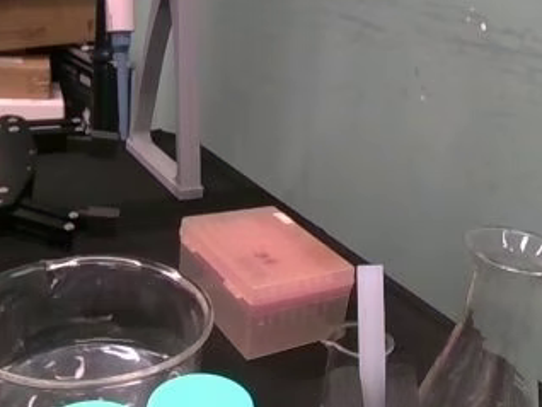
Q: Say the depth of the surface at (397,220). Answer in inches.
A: About 38.9 inches from the camera.
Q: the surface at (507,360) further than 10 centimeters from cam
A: yes
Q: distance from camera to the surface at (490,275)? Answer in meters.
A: Close to 0.290 meters.
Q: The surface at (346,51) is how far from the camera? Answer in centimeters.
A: The camera is 104.0 centimeters from the surface at (346,51).
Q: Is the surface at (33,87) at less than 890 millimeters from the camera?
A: no
